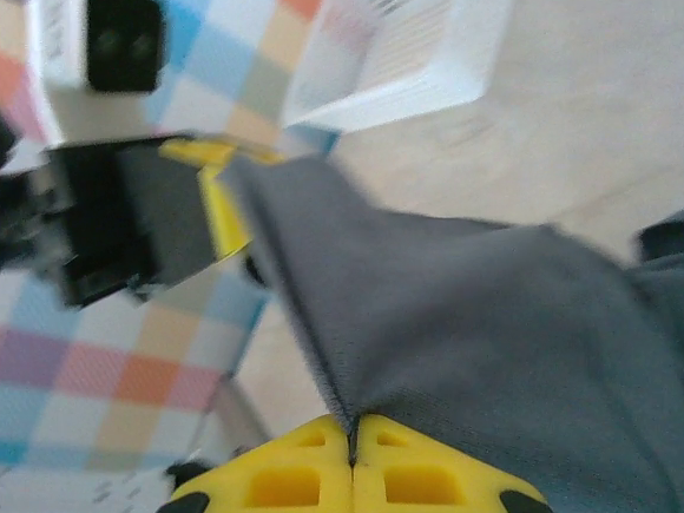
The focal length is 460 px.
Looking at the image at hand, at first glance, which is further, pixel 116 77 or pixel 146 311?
pixel 146 311

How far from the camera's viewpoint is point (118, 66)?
7.61 inches

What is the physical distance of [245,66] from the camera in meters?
0.728

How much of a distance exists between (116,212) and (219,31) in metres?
0.603

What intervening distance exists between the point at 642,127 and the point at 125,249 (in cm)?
37.5

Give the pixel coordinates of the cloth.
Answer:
[480,324]

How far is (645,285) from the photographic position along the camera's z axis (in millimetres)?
266

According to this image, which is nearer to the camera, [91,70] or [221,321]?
[91,70]

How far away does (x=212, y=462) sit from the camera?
2.434 ft

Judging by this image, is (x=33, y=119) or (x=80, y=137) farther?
(x=33, y=119)

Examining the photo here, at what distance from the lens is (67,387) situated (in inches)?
27.85

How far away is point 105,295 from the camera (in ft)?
0.652

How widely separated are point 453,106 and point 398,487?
21.17 inches

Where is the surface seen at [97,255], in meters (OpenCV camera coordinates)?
(-0.102, 0.000, 0.192)

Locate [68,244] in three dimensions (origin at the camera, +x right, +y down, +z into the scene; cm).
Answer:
(-10.6, -0.5, 18.0)

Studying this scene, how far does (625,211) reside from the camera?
13.59 inches

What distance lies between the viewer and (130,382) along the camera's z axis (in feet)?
2.472

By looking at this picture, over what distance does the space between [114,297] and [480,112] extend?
585 mm
